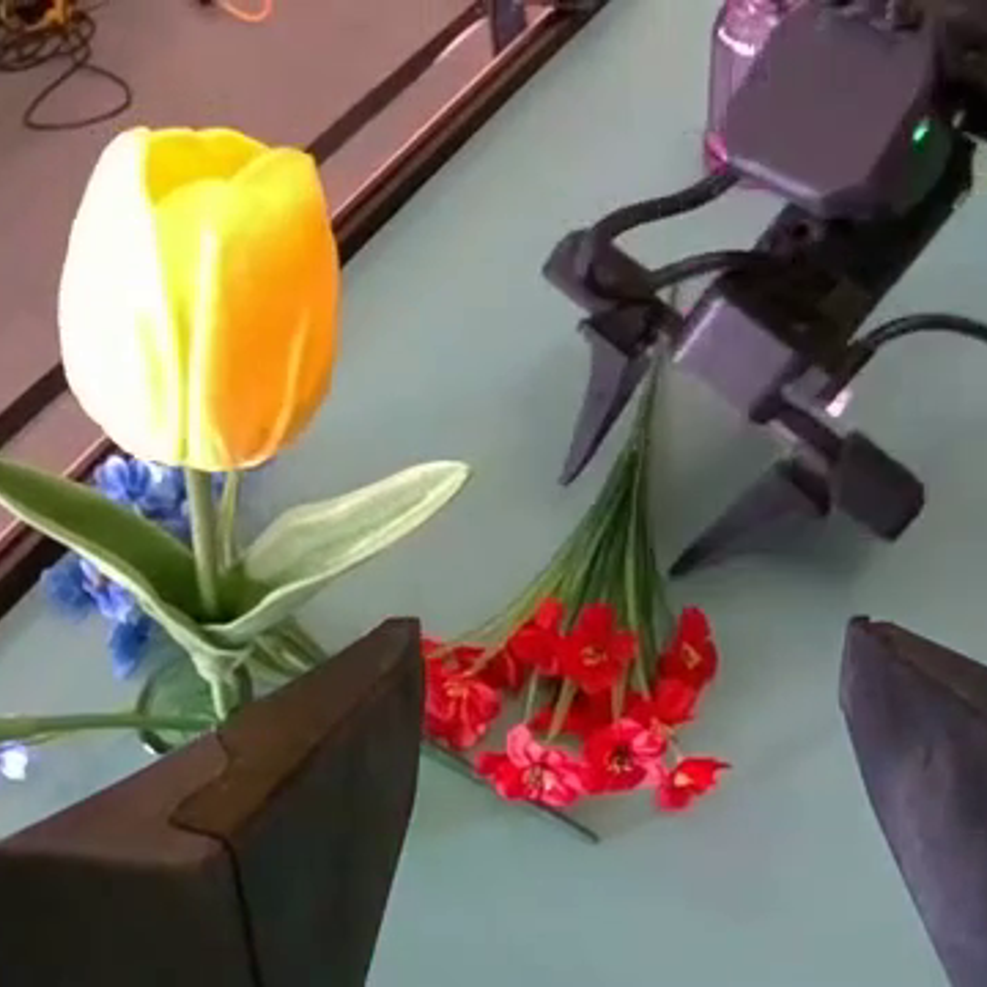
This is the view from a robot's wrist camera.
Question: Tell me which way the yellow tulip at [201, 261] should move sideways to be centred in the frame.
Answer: Right.

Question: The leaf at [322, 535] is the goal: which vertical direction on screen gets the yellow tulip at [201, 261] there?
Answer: Down.

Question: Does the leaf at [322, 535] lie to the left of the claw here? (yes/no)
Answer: Yes.

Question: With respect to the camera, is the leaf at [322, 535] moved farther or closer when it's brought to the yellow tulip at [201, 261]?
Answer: Closer.

